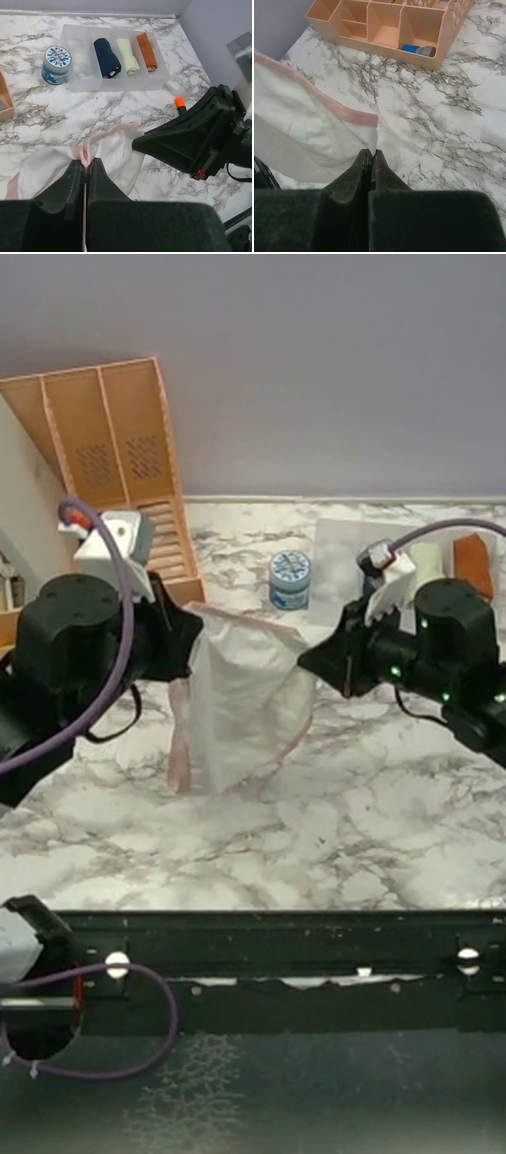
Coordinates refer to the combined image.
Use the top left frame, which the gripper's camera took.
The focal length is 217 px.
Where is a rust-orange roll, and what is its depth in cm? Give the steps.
Location: (146, 51)
Edges: (141, 34), (154, 70)
Span in pixels = √((154 - 141)² + (70 - 34)²) = 38 px
True span ≈ 11.5 cm
Depth = focal length · true span / span in pixels = 217 · 11.5 / 38 = 65.7 cm
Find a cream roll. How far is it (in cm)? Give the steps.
Location: (127, 55)
Edges: (121, 38), (134, 73)
Span in pixels = √((134 - 121)² + (73 - 38)²) = 37 px
True span ≈ 10.9 cm
Depth = focal length · true span / span in pixels = 217 · 10.9 / 37 = 63.9 cm
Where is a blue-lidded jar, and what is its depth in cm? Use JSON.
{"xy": [56, 64], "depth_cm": 49.0}
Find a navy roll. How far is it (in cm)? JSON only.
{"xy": [106, 57], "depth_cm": 57.2}
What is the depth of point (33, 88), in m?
0.53
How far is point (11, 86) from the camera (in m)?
0.51
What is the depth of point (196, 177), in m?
0.26
